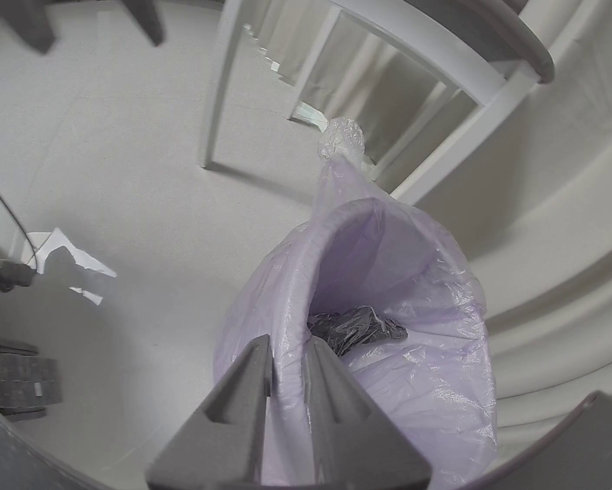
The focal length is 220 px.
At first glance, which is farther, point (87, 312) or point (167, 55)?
point (167, 55)

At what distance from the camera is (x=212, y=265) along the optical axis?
0.337 m

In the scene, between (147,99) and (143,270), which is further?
(147,99)

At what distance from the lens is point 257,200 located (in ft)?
1.438

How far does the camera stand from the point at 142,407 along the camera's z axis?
0.670 feet

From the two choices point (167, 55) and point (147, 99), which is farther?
point (167, 55)

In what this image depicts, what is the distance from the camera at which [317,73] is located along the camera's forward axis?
62.9cm

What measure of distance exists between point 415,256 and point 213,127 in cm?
37.7

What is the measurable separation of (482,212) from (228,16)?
0.490 m

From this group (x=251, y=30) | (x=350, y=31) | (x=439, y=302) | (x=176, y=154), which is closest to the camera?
(x=439, y=302)

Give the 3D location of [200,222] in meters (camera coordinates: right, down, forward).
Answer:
(-0.181, -0.037, 0.360)

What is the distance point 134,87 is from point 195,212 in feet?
1.552

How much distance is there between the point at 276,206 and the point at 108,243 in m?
0.315

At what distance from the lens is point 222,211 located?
1.282 feet

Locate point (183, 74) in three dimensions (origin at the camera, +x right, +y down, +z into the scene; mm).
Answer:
(-397, -560, 550)

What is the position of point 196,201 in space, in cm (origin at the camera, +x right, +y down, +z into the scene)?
(-19.9, -7.8, 37.5)

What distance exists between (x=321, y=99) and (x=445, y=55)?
2.049 feet

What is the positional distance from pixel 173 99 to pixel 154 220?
0.402 meters

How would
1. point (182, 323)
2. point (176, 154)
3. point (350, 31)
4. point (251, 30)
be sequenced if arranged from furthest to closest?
point (251, 30), point (350, 31), point (176, 154), point (182, 323)

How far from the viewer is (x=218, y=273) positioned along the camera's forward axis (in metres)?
0.336

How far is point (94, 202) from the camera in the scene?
0.908 ft

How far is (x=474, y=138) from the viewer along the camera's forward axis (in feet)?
0.653

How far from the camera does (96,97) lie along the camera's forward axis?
356 mm
